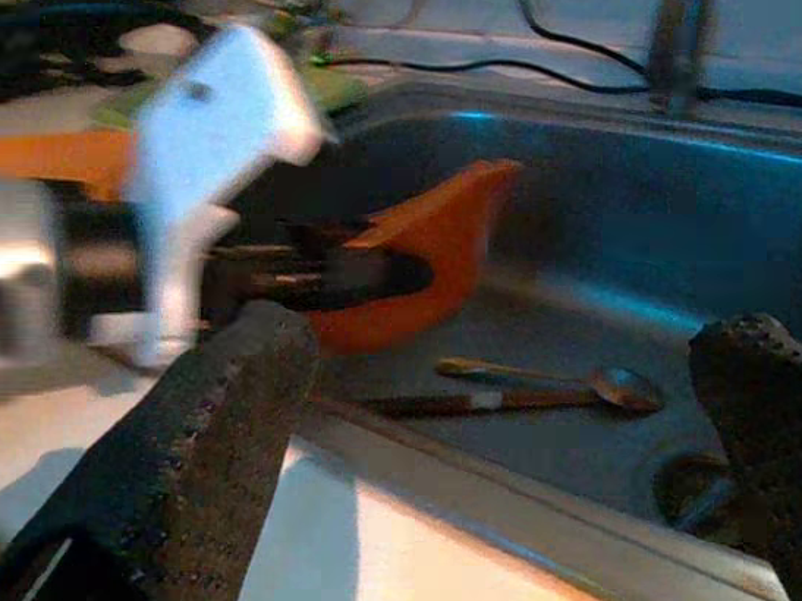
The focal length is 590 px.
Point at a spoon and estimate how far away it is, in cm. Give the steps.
Position in the image: (623, 387)
Edges: (455, 357), (658, 395)
Size in the image = sqrt((658 - 455)^2 + (395 - 357)^2) = 207 px
Real size ≈ 17.3 cm
Distance = focal length * real size / size in the image = 590 * 17.3 / 207 = 49.3 cm
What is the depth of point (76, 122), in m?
0.543
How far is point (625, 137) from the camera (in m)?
0.487
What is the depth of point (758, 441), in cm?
8.5
